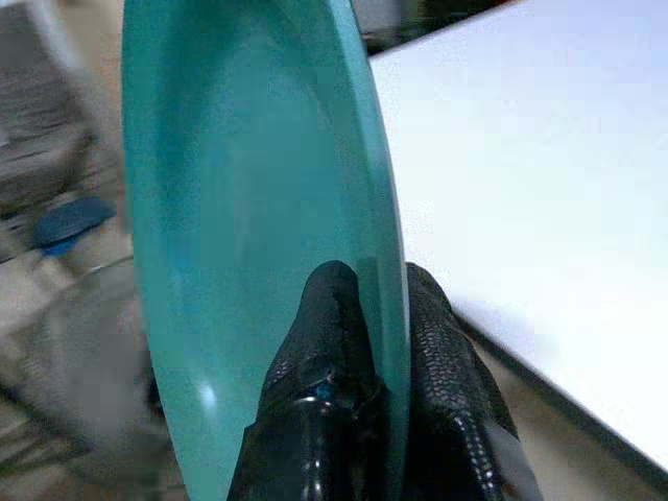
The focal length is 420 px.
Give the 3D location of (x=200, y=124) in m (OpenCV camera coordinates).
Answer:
(-0.053, -0.048, 0.168)

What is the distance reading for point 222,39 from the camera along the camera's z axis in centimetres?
13.1

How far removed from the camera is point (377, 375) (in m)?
0.066

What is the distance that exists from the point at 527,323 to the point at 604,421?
0.058m

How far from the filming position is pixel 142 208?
20.4 cm

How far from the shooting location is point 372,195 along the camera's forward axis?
2.40 inches

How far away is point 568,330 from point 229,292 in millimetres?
174

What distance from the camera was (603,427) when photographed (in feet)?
0.608

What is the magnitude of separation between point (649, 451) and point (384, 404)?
0.176 meters

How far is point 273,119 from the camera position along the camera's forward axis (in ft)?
0.402

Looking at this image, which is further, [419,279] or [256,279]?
[256,279]

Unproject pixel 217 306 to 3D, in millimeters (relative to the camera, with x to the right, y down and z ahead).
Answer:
(-54, 27, 194)

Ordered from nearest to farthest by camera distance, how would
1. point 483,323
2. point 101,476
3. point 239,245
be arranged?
point 239,245 → point 483,323 → point 101,476

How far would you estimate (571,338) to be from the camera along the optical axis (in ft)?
0.713

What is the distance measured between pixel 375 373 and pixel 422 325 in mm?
11

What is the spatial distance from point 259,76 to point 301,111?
0.024 m

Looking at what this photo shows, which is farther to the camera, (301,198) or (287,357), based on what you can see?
(301,198)

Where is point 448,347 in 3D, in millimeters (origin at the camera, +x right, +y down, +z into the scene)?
(18, 16, 66)

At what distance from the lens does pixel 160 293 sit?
0.689 ft

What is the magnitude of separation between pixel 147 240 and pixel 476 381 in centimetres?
18.7

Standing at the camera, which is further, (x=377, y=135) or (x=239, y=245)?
(x=239, y=245)

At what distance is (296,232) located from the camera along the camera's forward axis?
0.125 meters

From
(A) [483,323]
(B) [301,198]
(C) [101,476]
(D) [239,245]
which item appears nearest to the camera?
(B) [301,198]
